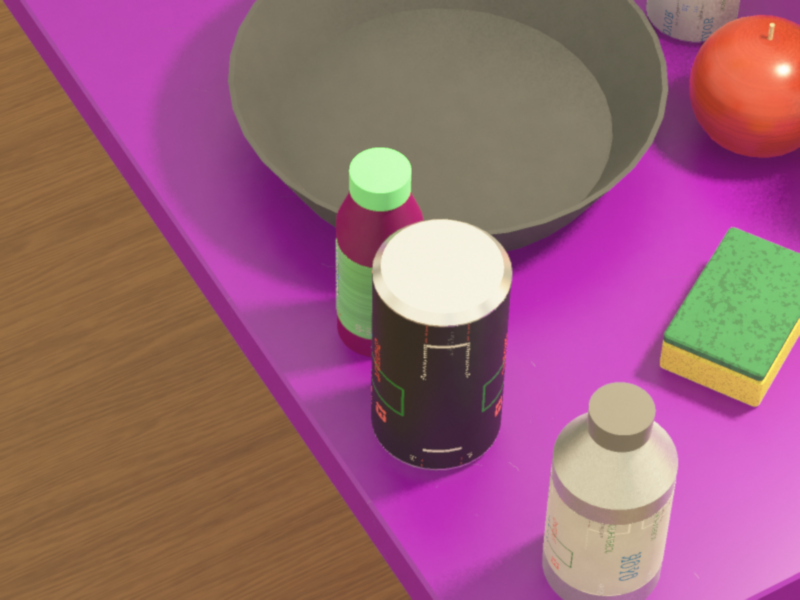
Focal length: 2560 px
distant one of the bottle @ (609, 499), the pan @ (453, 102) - the pan
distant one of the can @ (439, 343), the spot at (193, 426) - the spot at (193, 426)
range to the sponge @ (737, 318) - 131 cm
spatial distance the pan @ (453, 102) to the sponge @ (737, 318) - 23 cm
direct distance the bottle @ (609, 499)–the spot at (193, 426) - 107 cm
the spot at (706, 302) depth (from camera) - 132 cm
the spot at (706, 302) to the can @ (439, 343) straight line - 18 cm
